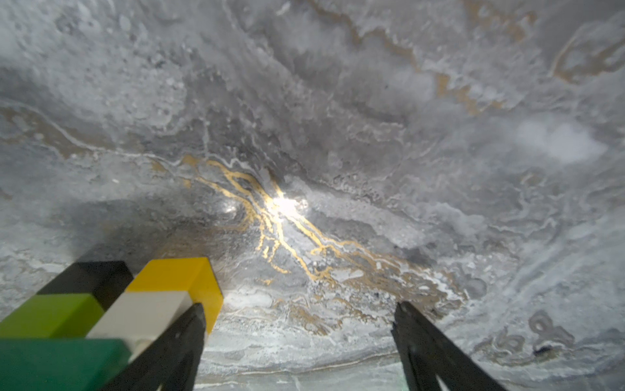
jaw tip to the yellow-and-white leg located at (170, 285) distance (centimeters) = 6.0
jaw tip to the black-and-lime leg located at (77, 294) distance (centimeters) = 10.3
